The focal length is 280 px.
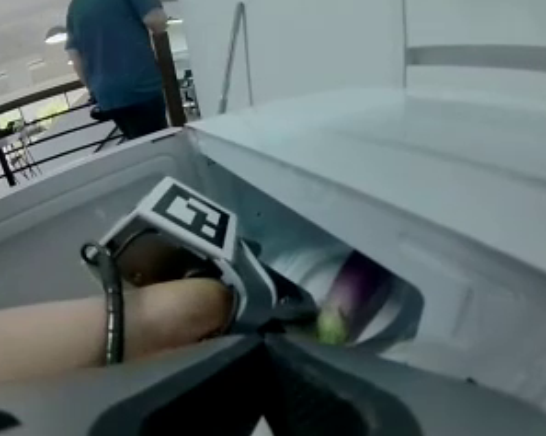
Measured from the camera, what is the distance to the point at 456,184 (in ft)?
0.29

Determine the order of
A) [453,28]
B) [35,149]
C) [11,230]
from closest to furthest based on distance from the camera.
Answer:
[11,230]
[453,28]
[35,149]

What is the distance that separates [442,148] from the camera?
0.393 ft

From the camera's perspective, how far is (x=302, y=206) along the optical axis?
13.3cm

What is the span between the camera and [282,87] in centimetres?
67.2

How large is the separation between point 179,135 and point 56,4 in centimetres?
595.0

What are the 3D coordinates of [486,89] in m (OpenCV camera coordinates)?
(0.254, -0.148, 0.262)

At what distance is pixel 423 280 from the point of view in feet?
0.28

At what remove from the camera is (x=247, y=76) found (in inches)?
31.80

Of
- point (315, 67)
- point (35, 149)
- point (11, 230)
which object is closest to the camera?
point (11, 230)

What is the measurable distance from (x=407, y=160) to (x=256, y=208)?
0.26 meters

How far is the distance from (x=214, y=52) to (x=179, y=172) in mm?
893

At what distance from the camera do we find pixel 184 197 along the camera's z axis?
0.590 ft

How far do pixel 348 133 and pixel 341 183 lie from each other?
7.2 cm

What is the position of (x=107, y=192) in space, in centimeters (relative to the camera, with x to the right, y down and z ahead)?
(-16.6, -2.4, 25.4)

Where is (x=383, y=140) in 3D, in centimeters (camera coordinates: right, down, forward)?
(6.0, -4.1, 14.2)

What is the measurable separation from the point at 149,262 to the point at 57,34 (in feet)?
17.94

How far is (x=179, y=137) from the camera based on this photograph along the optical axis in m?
0.28

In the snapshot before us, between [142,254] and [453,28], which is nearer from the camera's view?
[142,254]

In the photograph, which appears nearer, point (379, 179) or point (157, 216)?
point (379, 179)

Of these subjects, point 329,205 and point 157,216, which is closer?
point 329,205

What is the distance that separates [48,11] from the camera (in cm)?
333.6

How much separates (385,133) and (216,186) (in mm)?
212
